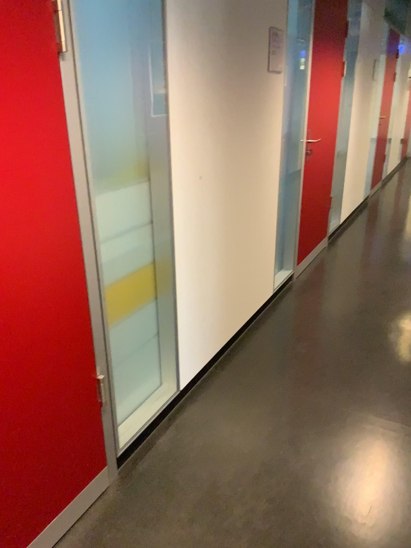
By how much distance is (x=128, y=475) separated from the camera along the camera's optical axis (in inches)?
69.8

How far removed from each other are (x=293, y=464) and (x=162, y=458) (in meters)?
0.53

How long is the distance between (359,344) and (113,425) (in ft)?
5.19

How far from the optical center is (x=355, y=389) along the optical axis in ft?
7.41

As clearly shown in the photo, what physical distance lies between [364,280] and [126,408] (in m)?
2.31

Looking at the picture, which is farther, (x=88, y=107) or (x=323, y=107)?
(x=323, y=107)

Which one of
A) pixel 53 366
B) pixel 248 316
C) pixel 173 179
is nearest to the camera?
pixel 53 366

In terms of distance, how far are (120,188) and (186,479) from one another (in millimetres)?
1139

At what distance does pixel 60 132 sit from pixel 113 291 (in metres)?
0.66

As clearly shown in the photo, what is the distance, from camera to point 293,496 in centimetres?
167

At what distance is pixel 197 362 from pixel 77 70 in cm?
149

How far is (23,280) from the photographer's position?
1.22 meters

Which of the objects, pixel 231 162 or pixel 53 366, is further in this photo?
pixel 231 162

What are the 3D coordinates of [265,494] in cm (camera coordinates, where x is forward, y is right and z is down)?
(169, 23, 84)

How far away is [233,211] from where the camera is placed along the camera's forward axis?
7.72ft

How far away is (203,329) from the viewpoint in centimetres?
229

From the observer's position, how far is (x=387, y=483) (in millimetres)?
1720

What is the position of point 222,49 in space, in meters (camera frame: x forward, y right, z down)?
(1.98, 0.08, -0.95)

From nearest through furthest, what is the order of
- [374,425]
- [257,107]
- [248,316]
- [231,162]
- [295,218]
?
[374,425] → [231,162] → [257,107] → [248,316] → [295,218]

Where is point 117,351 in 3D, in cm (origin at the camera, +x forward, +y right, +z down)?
(180, -34, 33)

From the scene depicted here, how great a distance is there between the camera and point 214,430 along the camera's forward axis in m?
2.01

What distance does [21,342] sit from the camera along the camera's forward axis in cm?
125

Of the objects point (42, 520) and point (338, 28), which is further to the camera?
point (338, 28)
